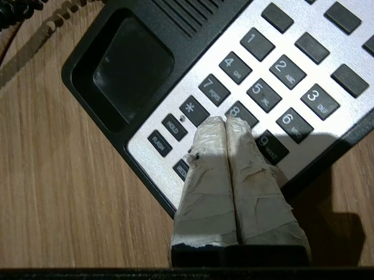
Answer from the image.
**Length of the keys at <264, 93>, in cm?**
1.4

